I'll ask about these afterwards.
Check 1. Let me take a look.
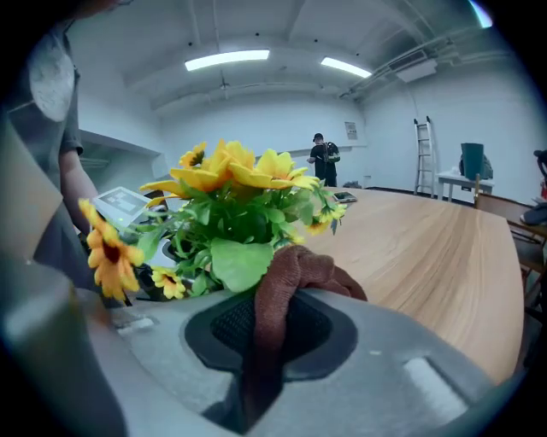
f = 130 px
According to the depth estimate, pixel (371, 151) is 3.41 meters from the camera.
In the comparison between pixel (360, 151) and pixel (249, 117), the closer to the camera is pixel (249, 117).
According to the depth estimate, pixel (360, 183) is 3.79 meters from the camera.
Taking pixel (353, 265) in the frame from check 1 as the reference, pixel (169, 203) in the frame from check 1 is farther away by 2.44 meters.
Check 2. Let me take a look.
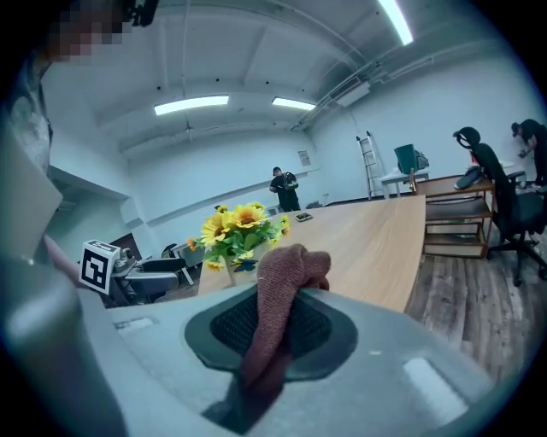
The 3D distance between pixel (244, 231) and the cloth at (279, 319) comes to 0.17 meters.
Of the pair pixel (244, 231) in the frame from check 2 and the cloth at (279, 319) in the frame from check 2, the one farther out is pixel (244, 231) in the frame from check 2.
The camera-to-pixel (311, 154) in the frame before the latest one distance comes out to 2.64 meters.
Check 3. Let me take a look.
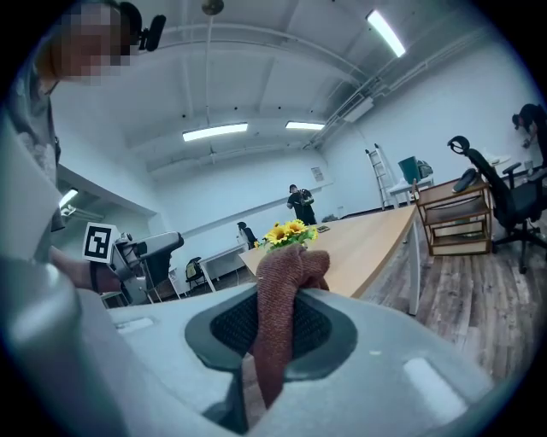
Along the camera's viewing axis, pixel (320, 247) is 0.61 meters out.
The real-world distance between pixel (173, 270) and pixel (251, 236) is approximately 2.09 meters.
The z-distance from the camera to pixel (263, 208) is 3.76 meters.
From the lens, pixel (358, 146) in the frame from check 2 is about 3.20 meters away.
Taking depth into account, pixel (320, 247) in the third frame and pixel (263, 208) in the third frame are 3.23 meters apart.
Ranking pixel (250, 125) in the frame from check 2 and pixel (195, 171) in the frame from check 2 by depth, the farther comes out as pixel (250, 125) in the frame from check 2.
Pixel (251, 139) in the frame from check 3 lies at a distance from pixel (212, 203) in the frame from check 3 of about 2.16 meters.
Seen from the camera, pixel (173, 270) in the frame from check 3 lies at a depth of 2.50 meters.
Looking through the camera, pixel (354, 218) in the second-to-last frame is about 0.47 meters away.
